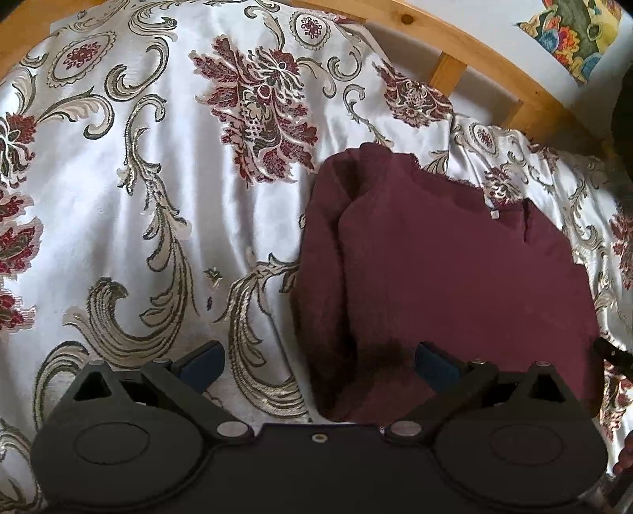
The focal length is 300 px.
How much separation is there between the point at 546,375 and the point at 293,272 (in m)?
0.184

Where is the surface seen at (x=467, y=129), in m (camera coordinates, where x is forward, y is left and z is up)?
(0.408, -0.247, 0.242)

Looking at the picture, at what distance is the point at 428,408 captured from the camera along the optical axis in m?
0.068

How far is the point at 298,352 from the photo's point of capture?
0.598 ft

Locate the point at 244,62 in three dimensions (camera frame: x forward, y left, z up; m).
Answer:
(0.237, 0.076, 0.214)

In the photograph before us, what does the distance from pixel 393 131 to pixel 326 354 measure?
1.039ft

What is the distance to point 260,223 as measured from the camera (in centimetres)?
22.4

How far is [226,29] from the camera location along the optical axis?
0.215 metres

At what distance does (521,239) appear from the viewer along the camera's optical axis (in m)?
0.315

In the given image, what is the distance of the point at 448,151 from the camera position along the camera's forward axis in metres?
0.352

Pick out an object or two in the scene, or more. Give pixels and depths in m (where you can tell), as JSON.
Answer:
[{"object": "small pale tag", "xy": [494, 213], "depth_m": 0.322}, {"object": "white satin bedspread", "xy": [118, 206], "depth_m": 0.151}, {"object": "maroon garment", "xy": [454, 285]}, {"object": "pine bed rail", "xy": [474, 59], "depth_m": 0.360}]

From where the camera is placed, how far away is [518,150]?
41.9 centimetres

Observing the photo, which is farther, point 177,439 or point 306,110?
point 306,110

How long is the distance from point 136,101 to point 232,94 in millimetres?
79

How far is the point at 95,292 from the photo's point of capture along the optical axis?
0.133 metres

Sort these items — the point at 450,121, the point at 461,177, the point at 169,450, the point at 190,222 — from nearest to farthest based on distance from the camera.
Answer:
the point at 169,450
the point at 190,222
the point at 461,177
the point at 450,121

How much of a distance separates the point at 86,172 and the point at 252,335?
0.509 ft

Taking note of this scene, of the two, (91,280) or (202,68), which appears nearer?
(91,280)
